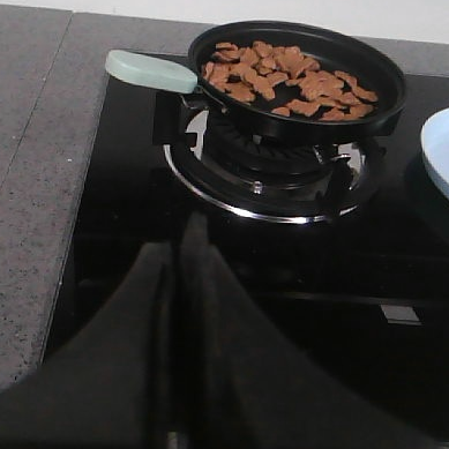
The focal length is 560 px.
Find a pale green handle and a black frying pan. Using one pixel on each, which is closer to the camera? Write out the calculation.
Pale green handle: at (134, 68), depth ≈ 33.3 cm
Black frying pan: at (337, 51), depth ≈ 48.1 cm
Compare the depths: 33.3 < 48.1
Closer: pale green handle
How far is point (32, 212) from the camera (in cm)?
40.4
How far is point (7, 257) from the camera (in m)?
0.369
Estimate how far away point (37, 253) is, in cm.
37.4
